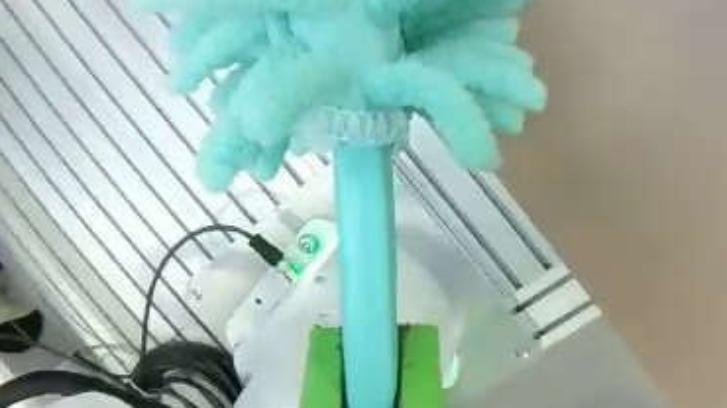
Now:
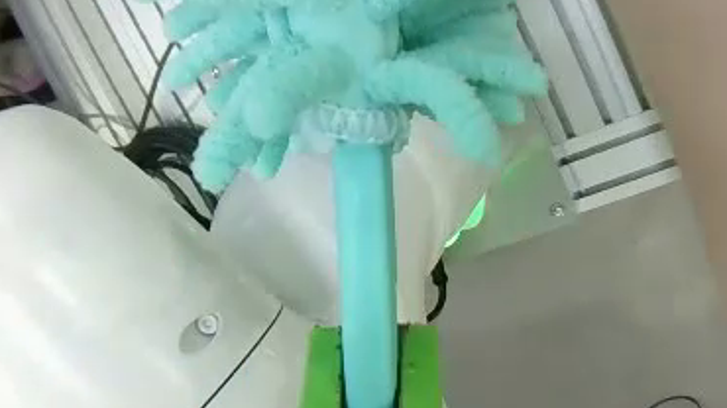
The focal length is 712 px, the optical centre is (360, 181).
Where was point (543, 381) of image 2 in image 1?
out of view
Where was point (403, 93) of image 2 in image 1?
moved
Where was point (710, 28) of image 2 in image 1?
[598, 197]
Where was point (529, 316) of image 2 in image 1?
out of view
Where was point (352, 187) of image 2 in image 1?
moved
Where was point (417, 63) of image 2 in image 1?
moved
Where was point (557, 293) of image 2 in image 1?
[565, 391]
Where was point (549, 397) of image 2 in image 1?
out of view
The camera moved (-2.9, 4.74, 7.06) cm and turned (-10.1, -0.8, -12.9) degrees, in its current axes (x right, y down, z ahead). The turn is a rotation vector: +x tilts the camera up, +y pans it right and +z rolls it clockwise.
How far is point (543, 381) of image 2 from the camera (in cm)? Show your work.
In image 1: out of view, so can't triangulate
Estimated depth ≈ 143.6 cm
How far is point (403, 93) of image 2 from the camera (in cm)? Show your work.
In image 1: it moved, so can't triangulate
Estimated depth ≈ 10.5 cm
